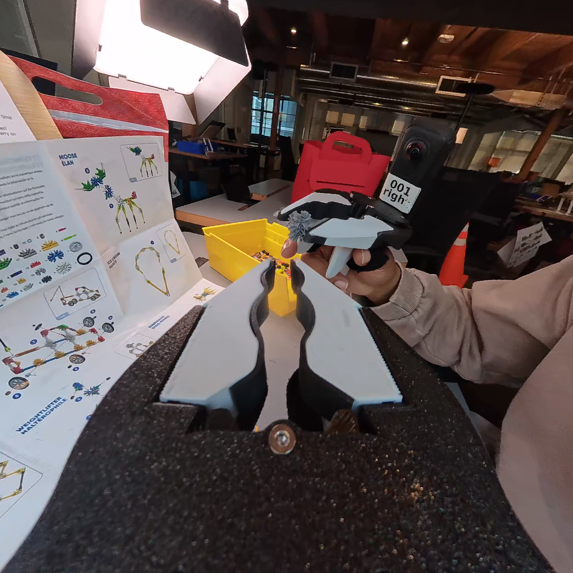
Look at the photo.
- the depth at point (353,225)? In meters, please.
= 0.18
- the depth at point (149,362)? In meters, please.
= 0.07
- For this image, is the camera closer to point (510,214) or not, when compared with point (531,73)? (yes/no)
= Yes
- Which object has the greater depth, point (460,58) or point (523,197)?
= point (460,58)
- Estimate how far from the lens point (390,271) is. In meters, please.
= 0.28
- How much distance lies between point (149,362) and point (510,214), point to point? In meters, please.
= 4.08
